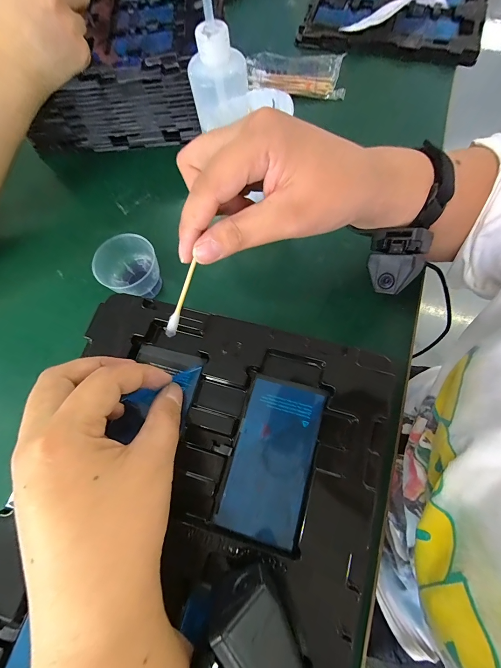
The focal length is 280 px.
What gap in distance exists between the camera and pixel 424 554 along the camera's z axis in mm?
189

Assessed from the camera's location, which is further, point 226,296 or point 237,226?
point 226,296

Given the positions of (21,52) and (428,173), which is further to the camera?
(21,52)

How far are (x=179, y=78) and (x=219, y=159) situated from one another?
29.2cm

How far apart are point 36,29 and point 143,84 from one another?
0.10 m

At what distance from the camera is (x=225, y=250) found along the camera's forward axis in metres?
0.17

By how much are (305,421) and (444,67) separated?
585 millimetres

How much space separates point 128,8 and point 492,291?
21.80 inches

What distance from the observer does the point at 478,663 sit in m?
0.13

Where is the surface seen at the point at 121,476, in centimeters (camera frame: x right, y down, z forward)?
(-5.8, 6.6, 12.6)

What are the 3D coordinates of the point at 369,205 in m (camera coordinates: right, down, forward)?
(0.073, -0.077, 0.178)

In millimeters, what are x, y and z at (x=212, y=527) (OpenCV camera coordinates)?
(-22, 117, 162)

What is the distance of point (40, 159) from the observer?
0.45 meters

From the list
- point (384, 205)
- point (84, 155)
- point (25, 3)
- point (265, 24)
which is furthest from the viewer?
point (265, 24)

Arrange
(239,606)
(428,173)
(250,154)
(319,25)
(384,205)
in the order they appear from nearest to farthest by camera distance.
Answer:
(239,606) → (250,154) → (384,205) → (428,173) → (319,25)

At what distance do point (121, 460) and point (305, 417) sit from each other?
109 millimetres

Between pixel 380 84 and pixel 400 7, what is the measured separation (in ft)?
0.37

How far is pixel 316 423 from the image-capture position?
0.589ft

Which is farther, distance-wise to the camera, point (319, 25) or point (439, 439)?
point (319, 25)

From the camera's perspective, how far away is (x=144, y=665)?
0.311 ft

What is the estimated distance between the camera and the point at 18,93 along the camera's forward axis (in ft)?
1.06

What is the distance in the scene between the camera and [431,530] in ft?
0.64

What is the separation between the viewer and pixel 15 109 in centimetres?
33.0
